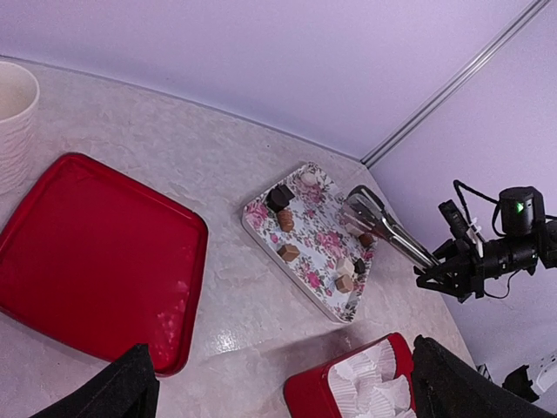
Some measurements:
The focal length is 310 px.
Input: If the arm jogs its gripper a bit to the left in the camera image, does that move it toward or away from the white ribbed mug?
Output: toward
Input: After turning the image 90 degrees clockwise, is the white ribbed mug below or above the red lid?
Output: above
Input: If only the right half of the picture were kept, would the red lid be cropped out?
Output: yes
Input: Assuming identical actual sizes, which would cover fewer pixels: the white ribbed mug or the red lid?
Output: the red lid
